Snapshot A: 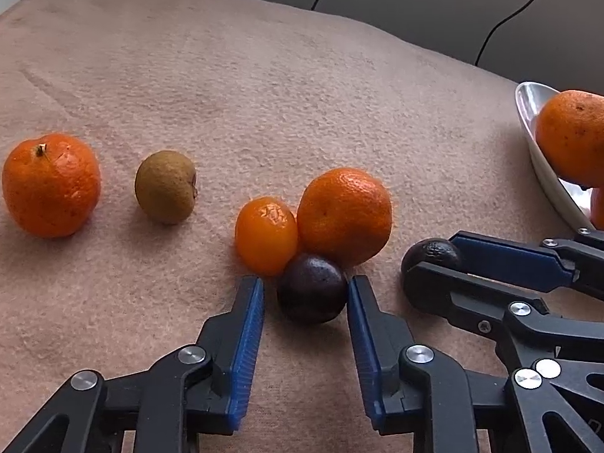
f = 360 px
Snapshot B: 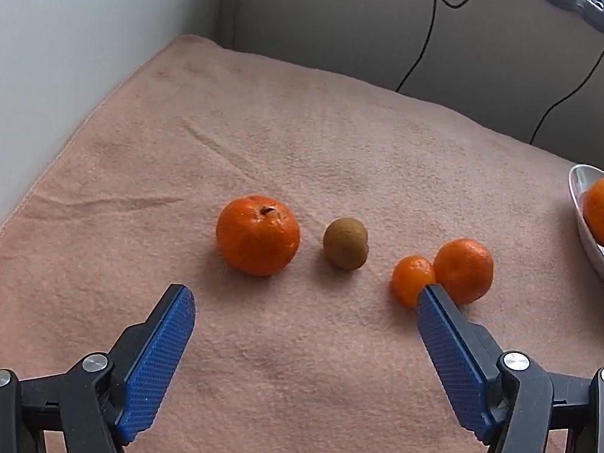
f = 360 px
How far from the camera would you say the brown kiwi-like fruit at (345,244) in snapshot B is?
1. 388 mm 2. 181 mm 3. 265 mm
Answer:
2. 181 mm
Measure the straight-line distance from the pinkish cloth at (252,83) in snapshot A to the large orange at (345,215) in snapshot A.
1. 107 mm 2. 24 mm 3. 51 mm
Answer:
1. 107 mm
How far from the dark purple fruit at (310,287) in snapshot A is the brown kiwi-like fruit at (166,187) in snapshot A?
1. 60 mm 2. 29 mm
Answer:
1. 60 mm
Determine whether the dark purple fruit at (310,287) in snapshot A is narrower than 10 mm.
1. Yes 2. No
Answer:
2. No
